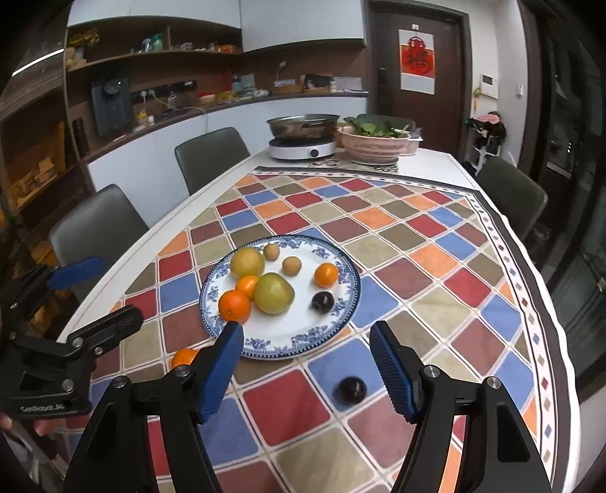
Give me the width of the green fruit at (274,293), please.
4.5 centimeters.

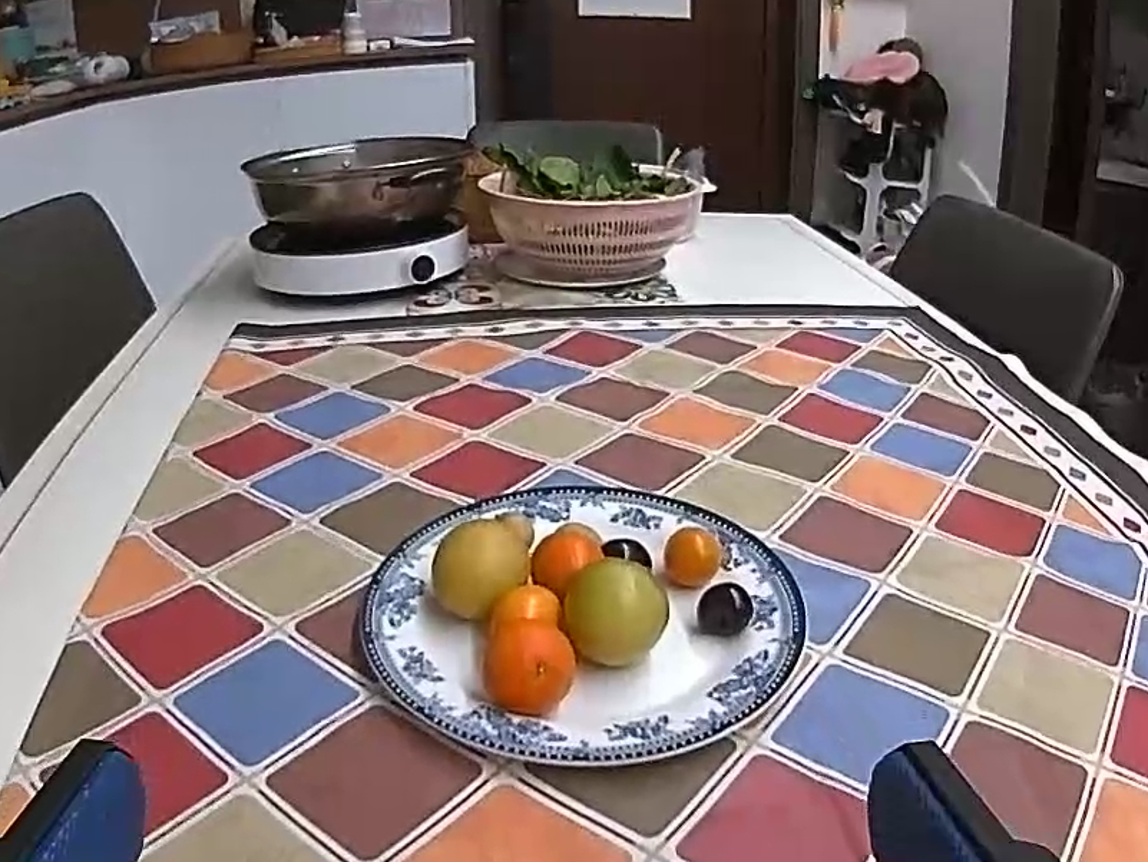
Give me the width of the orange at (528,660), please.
4.0 centimeters.

